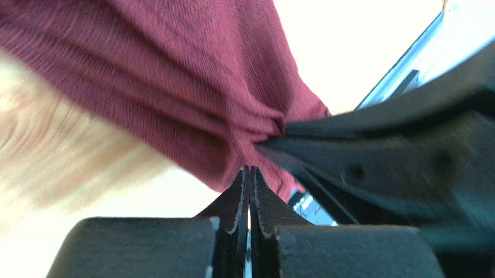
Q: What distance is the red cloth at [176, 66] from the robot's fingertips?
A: roughly 0.074 m
